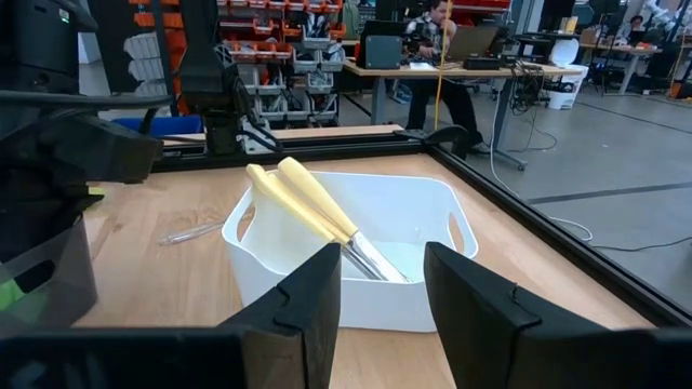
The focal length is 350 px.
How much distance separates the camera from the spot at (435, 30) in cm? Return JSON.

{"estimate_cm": 247}

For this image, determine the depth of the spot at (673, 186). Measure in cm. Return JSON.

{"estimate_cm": 255}

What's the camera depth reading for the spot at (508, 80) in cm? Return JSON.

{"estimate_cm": 268}

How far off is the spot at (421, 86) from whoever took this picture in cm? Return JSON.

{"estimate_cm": 255}

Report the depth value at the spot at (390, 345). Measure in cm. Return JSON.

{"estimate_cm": 28}

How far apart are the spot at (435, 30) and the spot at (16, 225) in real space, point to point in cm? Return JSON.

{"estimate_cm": 268}

